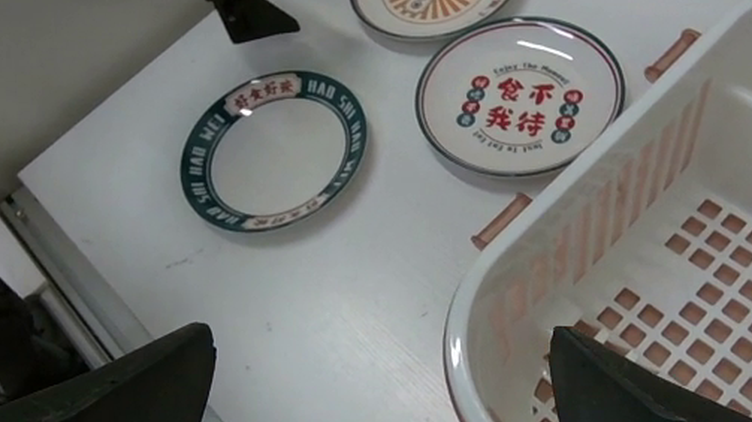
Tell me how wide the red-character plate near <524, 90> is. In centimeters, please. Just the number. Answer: 20.1
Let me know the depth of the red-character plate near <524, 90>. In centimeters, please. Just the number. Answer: 59.0
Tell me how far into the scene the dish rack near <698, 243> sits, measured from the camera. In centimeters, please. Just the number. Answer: 47.8
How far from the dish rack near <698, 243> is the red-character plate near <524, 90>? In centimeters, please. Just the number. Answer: 22.8
